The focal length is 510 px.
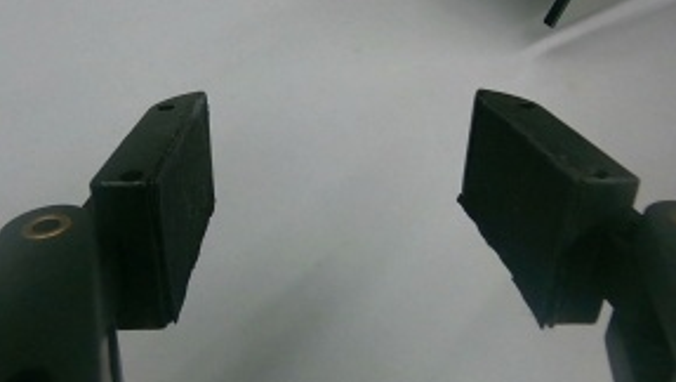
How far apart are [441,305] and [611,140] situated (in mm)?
105

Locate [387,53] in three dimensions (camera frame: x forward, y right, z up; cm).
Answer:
(20.2, 2.0, 5.5)

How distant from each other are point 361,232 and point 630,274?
0.293 ft

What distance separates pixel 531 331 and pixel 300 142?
8.9 centimetres

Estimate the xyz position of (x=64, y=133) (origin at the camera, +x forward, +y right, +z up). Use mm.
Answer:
(151, -85, 18)

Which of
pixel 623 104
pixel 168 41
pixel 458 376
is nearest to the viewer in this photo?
pixel 458 376

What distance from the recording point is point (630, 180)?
3.00 inches

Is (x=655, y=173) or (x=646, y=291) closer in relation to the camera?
(x=646, y=291)

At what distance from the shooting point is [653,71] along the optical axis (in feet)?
0.757

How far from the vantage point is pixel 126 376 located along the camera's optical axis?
122mm

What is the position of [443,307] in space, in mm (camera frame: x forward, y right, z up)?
(150, 30, -33)

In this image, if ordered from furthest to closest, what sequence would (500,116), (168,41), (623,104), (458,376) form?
(623,104) > (168,41) > (458,376) > (500,116)

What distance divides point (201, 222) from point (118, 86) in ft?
0.299

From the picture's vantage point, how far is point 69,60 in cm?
16.6

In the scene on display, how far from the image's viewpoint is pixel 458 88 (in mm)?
199

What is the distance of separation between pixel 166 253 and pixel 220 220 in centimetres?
7.2

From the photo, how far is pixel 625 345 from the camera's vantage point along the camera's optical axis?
0.240 ft

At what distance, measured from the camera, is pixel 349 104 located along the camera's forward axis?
183mm

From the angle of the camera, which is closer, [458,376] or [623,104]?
[458,376]

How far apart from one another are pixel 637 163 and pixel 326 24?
13.0 centimetres

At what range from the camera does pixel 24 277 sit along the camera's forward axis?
0.062 metres

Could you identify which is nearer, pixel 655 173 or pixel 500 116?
pixel 500 116

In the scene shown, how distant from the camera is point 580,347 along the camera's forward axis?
15.2 centimetres
